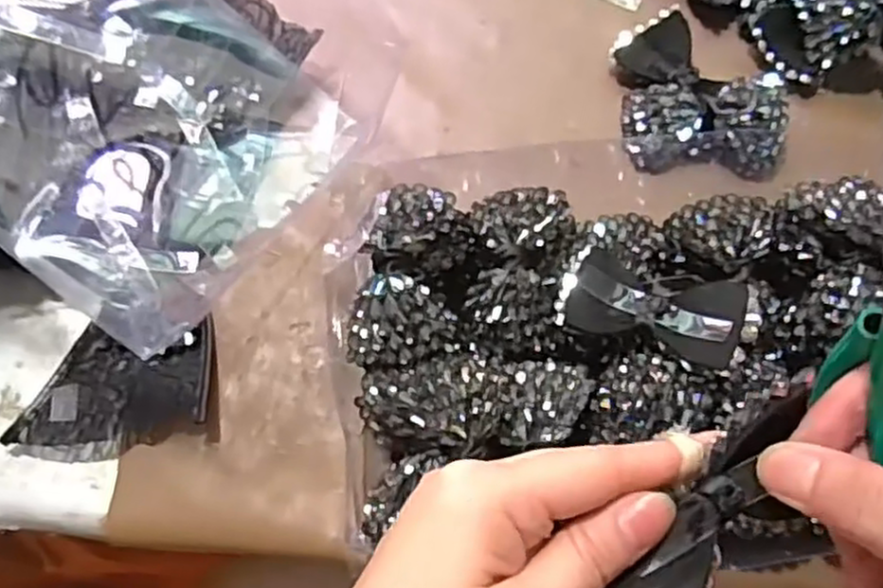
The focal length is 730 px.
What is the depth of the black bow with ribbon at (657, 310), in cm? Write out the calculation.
Opposite edges: (570, 287), (743, 330)
Physical size ≈ 8.9 cm
Size in the image = √((743 − 570)² + (330 − 287)²) = 178 px
Distance from the camera = focal length × physical size ÷ size in the image = 730 × 8.9 ÷ 178 = 36.5 cm
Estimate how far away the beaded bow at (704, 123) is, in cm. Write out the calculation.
Opposite edges: (620, 130), (787, 130)
Physical size ≈ 9.7 cm
Size in the image = 787 − 620 = 167 px
Distance from the camera = focal length × physical size ÷ size in the image = 730 × 9.7 ÷ 167 = 42.4 cm
